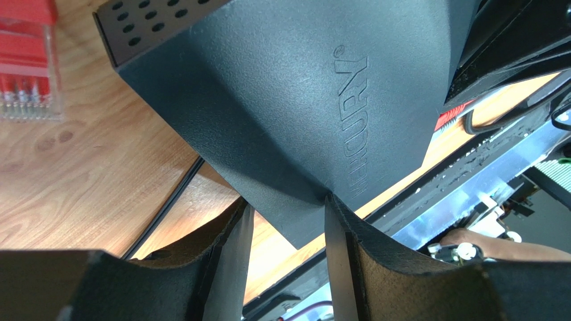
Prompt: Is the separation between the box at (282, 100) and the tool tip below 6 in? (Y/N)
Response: Y.

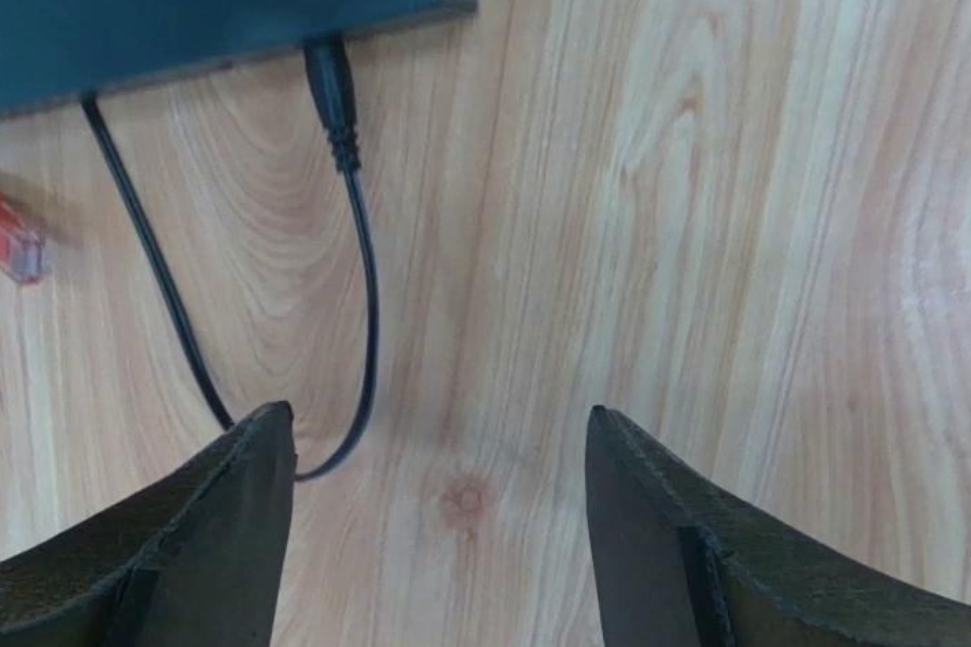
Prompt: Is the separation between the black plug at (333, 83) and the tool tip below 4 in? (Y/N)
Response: Y.

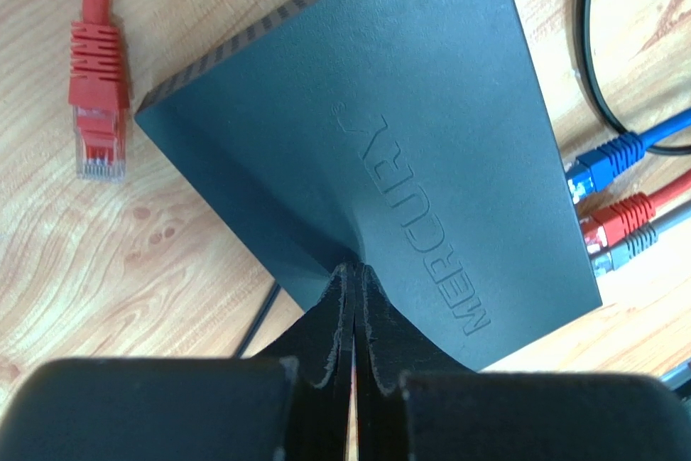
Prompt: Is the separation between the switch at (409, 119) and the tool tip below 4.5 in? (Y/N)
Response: Y.

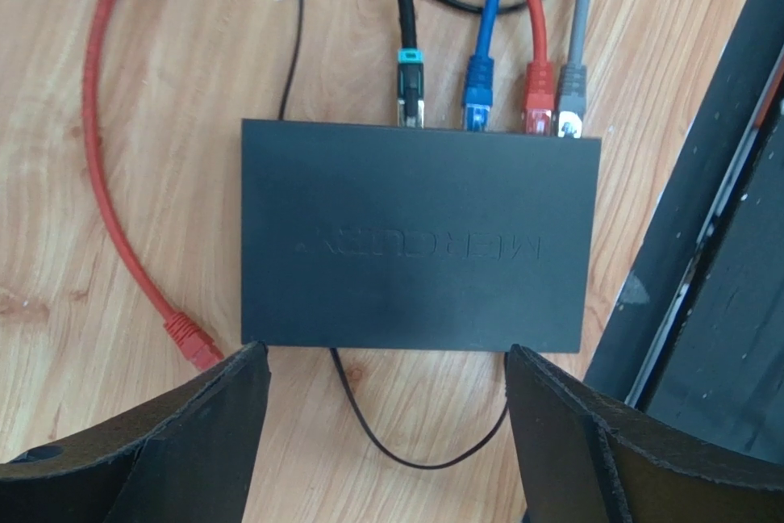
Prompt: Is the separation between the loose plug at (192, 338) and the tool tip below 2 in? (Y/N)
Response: N.

